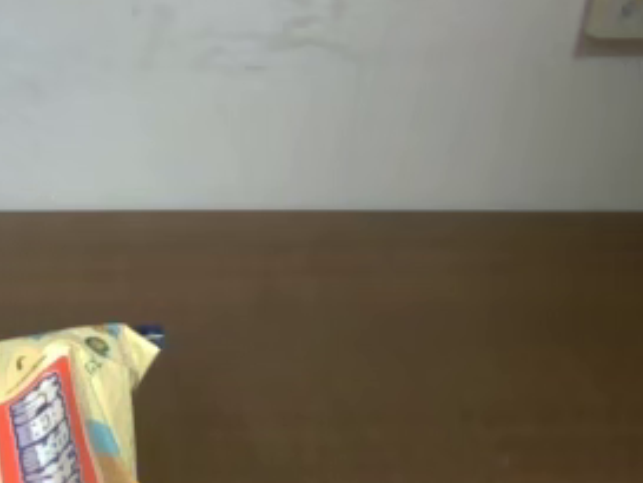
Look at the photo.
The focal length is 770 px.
Camera distance of point <380, 57> (metres)?
Answer:
The distance from the camera to point <380, 57> is 0.613 meters.
distance from camera to point <458, 474> (metres)?
Answer:
Relative to the camera, point <458, 474> sits at a depth of 0.367 meters.
Who's farther from the camera here, point <514, 404> or point <425, 78>?
Answer:
Of point <514, 404> and point <425, 78>, the one with the larger depth is point <425, 78>.
Give the depth of point <293, 199> relative to the camera. I need it in metres.
Answer:
The scene depth at point <293, 199> is 0.646 meters.
If I'm looking through this camera, how far away is point <144, 83> (metres)?
Answer:
The depth of point <144, 83> is 0.582 meters.
Could you tell me how far apart point <293, 199> and point <144, 83> really are (metres)?
Answer:
The direct distance between point <293, 199> and point <144, 83> works out to 0.154 meters.
Is point <116, 314> less than 0.27 meters out from the lens?
Answer:
Nope
So how far is point <380, 57> from point <425, 78> (metres)?
Answer:
From point <380, 57> to point <425, 78> it is 0.041 meters.
